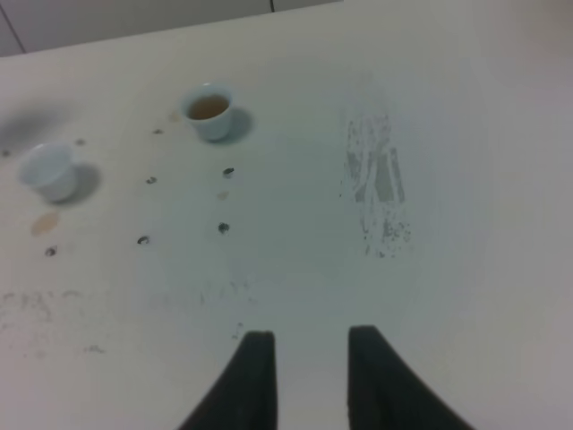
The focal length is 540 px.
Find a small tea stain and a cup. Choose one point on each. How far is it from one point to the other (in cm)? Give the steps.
Small tea stain: pixel (47, 223), depth ~ 51.9 cm
Cup: pixel (208, 107), depth ~ 53.8 cm
Difference in the image plane ~ 18.9 cm
Depth difference = 53.8 - 51.9 = 1.9 cm
Distance = sqrt(difference in the image plane**2 + depth difference**2) = sqrt(18.9**2 + 1.9**2) = 19.0 cm
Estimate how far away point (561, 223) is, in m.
0.42
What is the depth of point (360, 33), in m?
0.64
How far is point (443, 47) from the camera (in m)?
0.59
